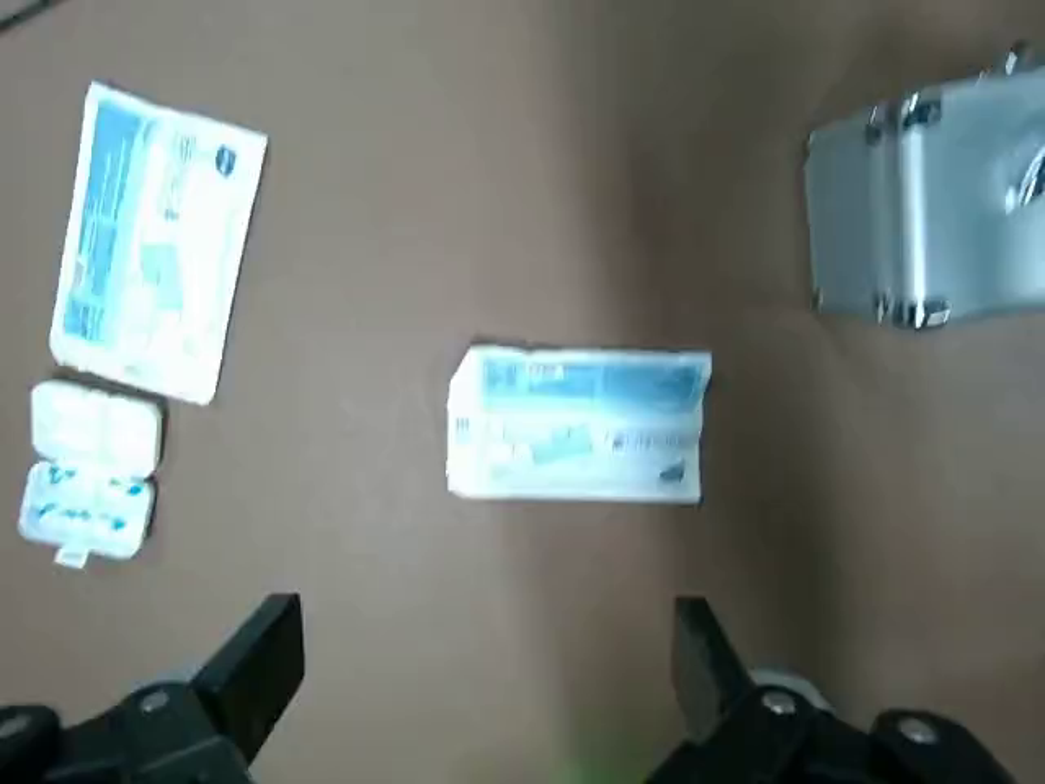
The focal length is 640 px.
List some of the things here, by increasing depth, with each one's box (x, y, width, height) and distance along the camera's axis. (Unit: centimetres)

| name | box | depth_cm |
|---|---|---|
| silver metal case | [805, 69, 240, 259] | 42.3 |
| white blue packet | [49, 83, 219, 322] | 54.1 |
| white blue packet | [446, 346, 266, 157] | 59.1 |
| white blue packet | [18, 381, 144, 187] | 59.5 |

